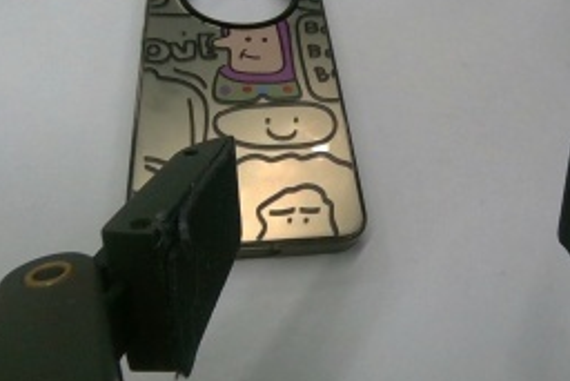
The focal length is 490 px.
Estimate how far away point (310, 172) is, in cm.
17.4
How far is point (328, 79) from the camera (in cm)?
20.2
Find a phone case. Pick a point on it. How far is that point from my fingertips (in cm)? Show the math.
Where the fingertips would meet: at (394, 171), depth ≈ 11.2 cm
Phone case: at (214, 92), depth ≈ 18.6 cm
Ahead = object depth − fingertip depth = 18.6 − 11.2 = 7.4 cm
Right of the fingertips ≈ -6.3 cm
Down from the fingertips ≈ -2.9 cm
Total distance = √(ahead² + right² + down²) = √(7.4² + (-6.3)² + (-2.9)²) = 10.1 cm
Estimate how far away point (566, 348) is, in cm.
16.7
